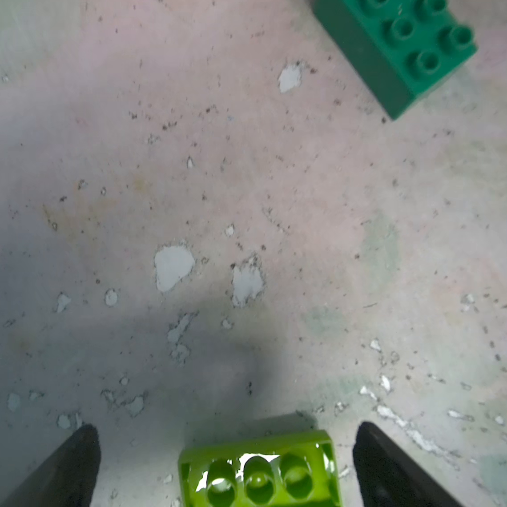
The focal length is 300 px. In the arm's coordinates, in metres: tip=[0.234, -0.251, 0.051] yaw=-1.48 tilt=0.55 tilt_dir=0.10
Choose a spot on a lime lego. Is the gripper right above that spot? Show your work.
Lime lego: pixel (259, 469)
Spot straight below the gripper: (222, 392)
Gap right in the image ~ 0.015 m
Gap up in the image ~ -0.024 m
Image right, in the arm's axes = (cos(yaw), sin(yaw)) = (cos(-1.48), sin(-1.48)) = (0.091, -0.996)
Image up, in the arm's axes = (-sin(yaw), cos(yaw)) = (0.996, 0.091)
Move = gap right * image right + gap up * image up = 0.015 * (0.091, -0.996) + (-0.024) * (0.996, 0.091) = (-0.023, -0.017) m
Goal = tip + move = (0.234, -0.251) + (-0.023, -0.017) = (0.211, -0.268) m
Distance to move = sqrt((-0.023)**2 + (-0.017)**2) = 0.029 m
Lined up (within 0.02 m)? 0.029 >= 0.02, so no
